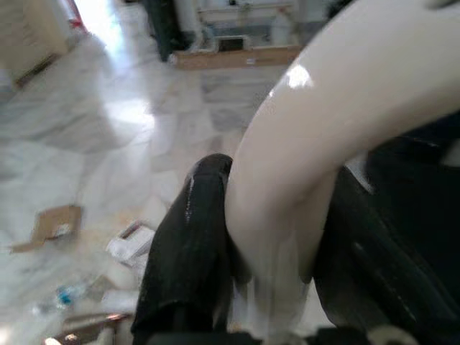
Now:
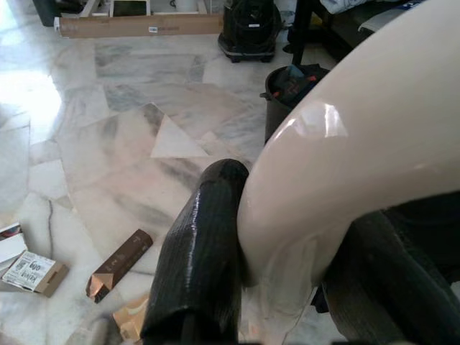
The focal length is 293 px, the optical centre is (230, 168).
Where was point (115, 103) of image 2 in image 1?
[218, 124]
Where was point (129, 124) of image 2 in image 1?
[230, 143]
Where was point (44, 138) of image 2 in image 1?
[162, 152]
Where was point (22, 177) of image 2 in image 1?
[146, 182]
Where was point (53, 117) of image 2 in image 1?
[168, 135]
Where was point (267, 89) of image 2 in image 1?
hidden
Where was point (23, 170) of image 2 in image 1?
[147, 177]
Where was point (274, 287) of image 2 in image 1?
on the gripper
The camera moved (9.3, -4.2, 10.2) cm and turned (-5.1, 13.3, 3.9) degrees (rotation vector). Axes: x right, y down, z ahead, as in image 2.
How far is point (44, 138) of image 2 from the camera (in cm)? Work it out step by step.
Match in image 1: (162, 152)
Lens distortion: small
With the camera's turn undone = (162, 152) rotated by (5.1, -13.3, -3.9) degrees = (82, 131)
Shift in x = 82 - 44 = 38 px
Pixels from centre = 82 - 230 = -148 px
Depth = (focal length · move right - pixels from centre · move ahead) / shift = (293 · 9.3 - (-148) · 10.2) / 38 = (2724.9 - (-1509.6)) / 38 = 4234.5 / 38 = 111.4 cm
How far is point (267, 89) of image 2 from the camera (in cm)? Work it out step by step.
Match in image 1: hidden, so can't triangulate
Estimated depth ≈ 88.5 cm
